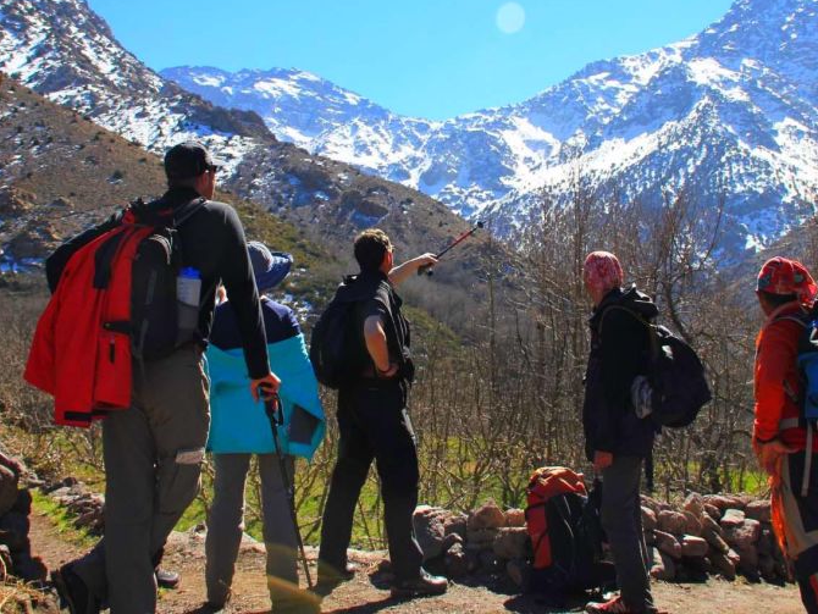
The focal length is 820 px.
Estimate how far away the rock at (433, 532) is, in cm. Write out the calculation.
Endpoints: (433, 505), (425, 560)
Real size ≈ 36.8 cm
Apparent size = sqrt((433 - 425)^2 + (560 - 505)^2) = 56 px
Distance = focal length * real size / apparent size = 820 * 36.8 / 56 = 538.9 cm
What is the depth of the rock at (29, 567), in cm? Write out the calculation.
Endpoints: (11, 569), (47, 569)
Real size ≈ 19.4 cm
Apparent size = 47 - 11 = 36 px
Distance = focal length * real size / apparent size = 820 * 19.4 / 36 = 441.9 cm
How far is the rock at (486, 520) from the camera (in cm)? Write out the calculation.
Endpoints: (467, 520), (505, 520)
Real size ≈ 25.8 cm
Apparent size = 505 - 467 = 38 px
Distance = focal length * real size / apparent size = 820 * 25.8 / 38 = 556.7 cm
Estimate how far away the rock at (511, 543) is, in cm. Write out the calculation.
Endpoints: (492, 544), (529, 544)
Real size ≈ 23.4 cm
Apparent size = 529 - 492 = 37 px
Distance = focal length * real size / apparent size = 820 * 23.4 / 37 = 518.6 cm
